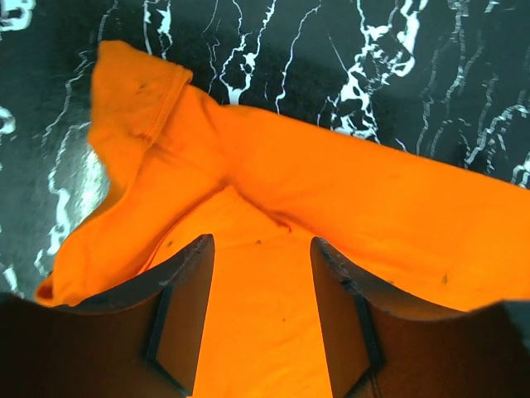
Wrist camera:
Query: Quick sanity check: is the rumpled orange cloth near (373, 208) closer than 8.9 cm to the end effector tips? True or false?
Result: false
